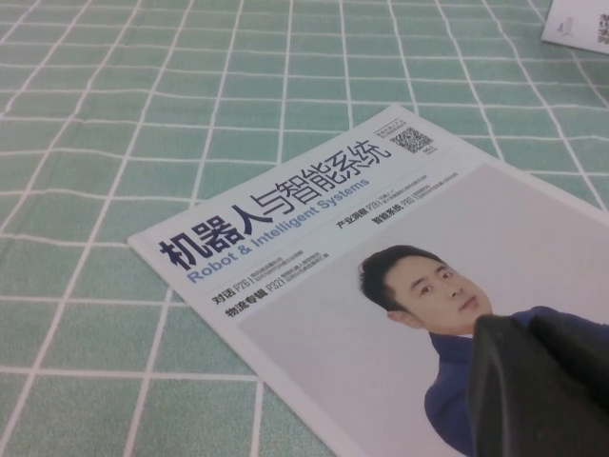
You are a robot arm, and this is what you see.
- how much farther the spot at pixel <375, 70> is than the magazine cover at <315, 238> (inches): 6.0
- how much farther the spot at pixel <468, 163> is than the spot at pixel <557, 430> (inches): 11.9
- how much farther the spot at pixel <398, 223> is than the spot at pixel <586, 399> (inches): 9.7
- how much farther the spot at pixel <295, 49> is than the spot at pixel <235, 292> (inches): 8.3
